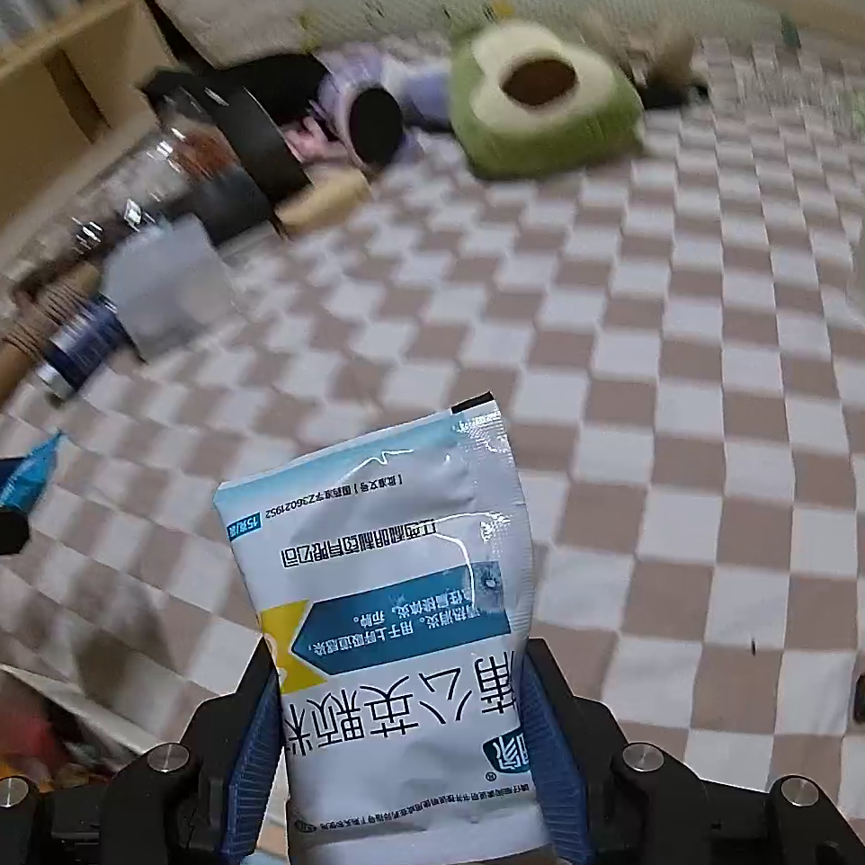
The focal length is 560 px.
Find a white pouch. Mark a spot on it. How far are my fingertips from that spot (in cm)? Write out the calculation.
Where the fingertips would meet: pixel (409, 663), depth ~ 12.9 cm
White pouch: pixel (387, 556), depth ~ 11.0 cm
Forward = object depth - fingertip depth = 11.0 - 12.9 = -1.9 cm
Right of the fingertips ~ -0.5 cm
Down from the fingertips ~ -2.7 cm
Straight-line distance = sqrt(forward**2 + right**2 + down**2) = sqrt((-1.9)**2 + (-0.5)**2 + (-2.7)**2) = 3.3 cm
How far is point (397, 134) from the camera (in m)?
0.48
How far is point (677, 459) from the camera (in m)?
0.26
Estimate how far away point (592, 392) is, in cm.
29.3
